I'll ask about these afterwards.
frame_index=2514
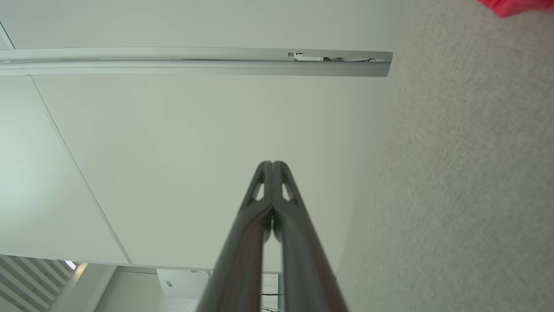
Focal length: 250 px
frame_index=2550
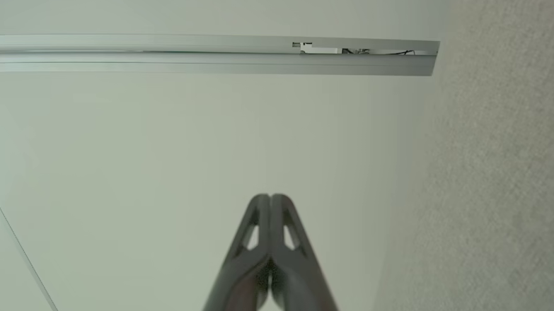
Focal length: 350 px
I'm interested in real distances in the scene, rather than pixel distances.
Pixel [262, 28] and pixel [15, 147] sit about 653 mm from each other.
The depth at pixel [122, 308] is 1120 mm.
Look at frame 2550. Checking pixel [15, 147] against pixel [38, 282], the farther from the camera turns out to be pixel [38, 282].
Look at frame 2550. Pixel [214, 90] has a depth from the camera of 706 mm.
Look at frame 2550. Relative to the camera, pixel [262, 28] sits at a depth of 641 mm.
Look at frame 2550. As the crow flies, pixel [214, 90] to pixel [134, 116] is 191 mm.
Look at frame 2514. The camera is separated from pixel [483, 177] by 166 mm.
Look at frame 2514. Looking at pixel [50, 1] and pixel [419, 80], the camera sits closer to pixel [419, 80].
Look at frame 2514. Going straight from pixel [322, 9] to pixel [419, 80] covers 410 mm.
